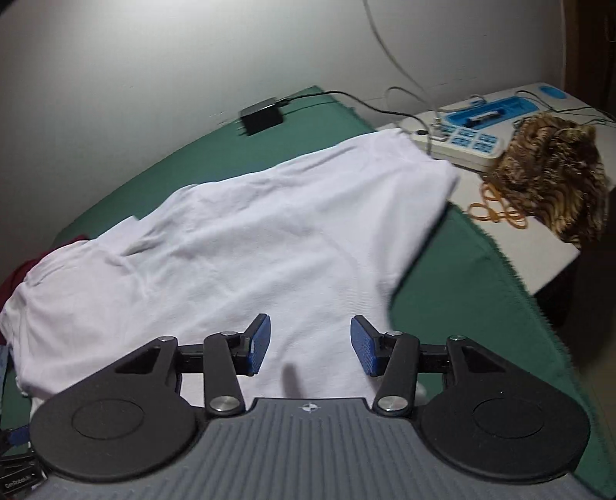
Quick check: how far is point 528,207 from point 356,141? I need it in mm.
About 268 mm.
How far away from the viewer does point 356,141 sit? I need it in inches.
About 12.3 in.
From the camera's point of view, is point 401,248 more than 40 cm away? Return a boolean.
False
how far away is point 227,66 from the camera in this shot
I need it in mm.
About 462 mm.
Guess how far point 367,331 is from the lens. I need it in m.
About 0.102 m.
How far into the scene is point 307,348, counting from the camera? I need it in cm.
About 17.7 cm.
